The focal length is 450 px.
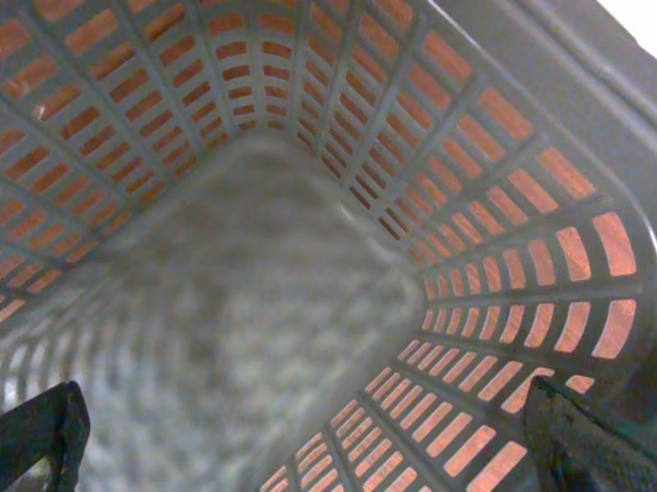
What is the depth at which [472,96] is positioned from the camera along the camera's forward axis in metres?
0.195

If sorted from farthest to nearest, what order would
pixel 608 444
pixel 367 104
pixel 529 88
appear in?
pixel 367 104
pixel 529 88
pixel 608 444

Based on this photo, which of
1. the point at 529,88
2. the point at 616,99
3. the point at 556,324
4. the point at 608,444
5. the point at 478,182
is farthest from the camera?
the point at 478,182

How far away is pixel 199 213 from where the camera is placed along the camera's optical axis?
38.7 centimetres

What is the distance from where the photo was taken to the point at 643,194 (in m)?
0.160

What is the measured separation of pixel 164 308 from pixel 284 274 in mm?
105

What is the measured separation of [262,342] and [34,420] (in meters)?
0.302

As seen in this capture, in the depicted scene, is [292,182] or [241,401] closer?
[241,401]

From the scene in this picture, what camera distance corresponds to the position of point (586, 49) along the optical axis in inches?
5.76

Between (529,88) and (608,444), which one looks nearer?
(608,444)

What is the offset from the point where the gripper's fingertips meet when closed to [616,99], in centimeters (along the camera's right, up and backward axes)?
(10.0, 8.2, -5.4)

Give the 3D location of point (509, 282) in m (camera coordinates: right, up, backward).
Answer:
(0.104, -0.021, -0.259)

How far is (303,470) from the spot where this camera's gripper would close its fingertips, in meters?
0.254

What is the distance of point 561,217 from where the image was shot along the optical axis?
20.2cm

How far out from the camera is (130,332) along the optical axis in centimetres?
36.5

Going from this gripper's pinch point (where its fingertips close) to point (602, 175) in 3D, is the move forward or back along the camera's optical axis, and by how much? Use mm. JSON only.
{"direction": "forward", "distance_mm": 75}

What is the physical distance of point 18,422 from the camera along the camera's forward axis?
0.232 ft

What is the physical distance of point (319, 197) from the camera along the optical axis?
0.400 metres

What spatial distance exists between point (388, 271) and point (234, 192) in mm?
152

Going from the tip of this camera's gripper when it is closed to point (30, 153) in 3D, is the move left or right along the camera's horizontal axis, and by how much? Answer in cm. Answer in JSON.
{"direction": "left", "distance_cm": 16.2}

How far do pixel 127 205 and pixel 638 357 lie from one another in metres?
0.339

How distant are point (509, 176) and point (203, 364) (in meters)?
0.277

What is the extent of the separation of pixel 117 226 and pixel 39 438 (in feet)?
1.033

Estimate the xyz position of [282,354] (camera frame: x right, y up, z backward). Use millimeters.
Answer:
(-39, -91, -371)

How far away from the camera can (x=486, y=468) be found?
0.175 meters

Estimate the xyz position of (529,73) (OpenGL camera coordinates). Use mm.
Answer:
(73, 63, -165)

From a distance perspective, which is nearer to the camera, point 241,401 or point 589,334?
point 589,334
